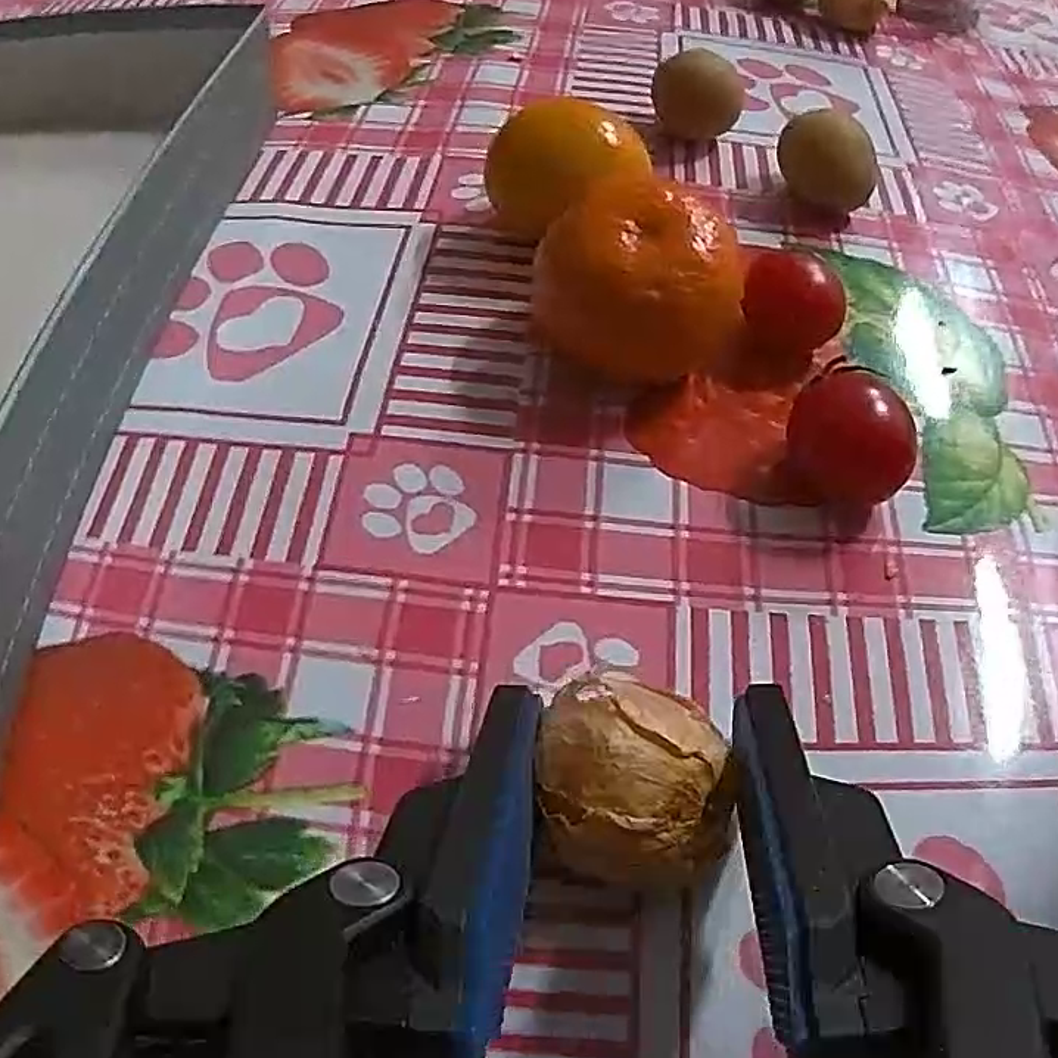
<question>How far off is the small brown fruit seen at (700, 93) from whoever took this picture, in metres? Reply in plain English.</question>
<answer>The small brown fruit seen at (700, 93) sits 0.222 metres from the camera.</answer>
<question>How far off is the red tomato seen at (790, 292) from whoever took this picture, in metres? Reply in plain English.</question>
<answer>The red tomato seen at (790, 292) sits 0.176 metres from the camera.</answer>
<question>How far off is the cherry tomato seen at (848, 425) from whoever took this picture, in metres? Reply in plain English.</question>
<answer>The cherry tomato seen at (848, 425) sits 0.153 metres from the camera.</answer>
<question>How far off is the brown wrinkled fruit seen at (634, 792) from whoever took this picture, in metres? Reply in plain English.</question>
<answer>The brown wrinkled fruit seen at (634, 792) sits 0.103 metres from the camera.</answer>
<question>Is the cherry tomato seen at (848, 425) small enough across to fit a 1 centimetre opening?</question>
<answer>No.</answer>
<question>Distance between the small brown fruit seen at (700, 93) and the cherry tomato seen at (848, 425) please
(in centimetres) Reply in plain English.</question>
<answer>A straight line from the small brown fruit seen at (700, 93) to the cherry tomato seen at (848, 425) would be 11.6 centimetres long.</answer>
